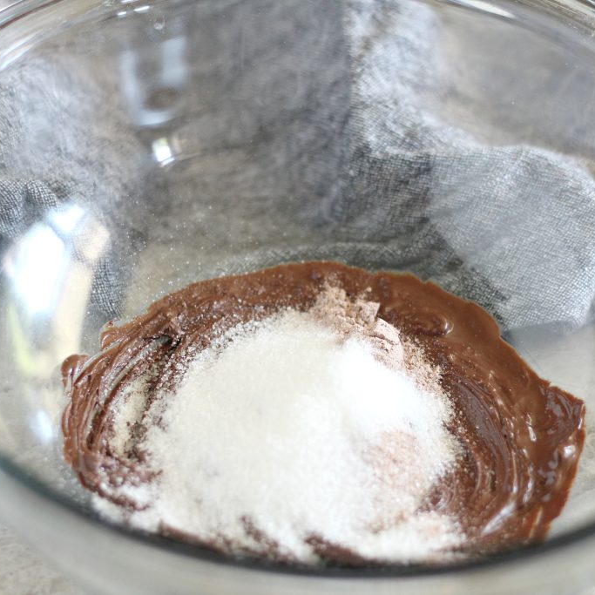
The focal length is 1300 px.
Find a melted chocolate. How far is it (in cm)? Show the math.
Position in the image: (436, 320)
Endpoints: (69, 359), (583, 437)
Span in the image = √((583 − 69)² + (437 − 359)²) = 520 px
True span ≈ 14.5 cm
Distance = focal length × true span / span in the image = 1300 × 14.5 / 520 = 36.2 cm
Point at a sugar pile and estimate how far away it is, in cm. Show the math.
Position in the image: (304, 442)
Endpoints: (114, 444), (449, 434)
Span in the image = √((449 − 114)² + (444 − 434)²) = 335 px
True span ≈ 8.7 cm
Distance = focal length × true span / span in the image = 1300 × 8.7 / 335 = 33.8 cm
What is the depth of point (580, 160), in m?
0.40
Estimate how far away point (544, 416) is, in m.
0.36
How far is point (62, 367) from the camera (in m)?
0.37
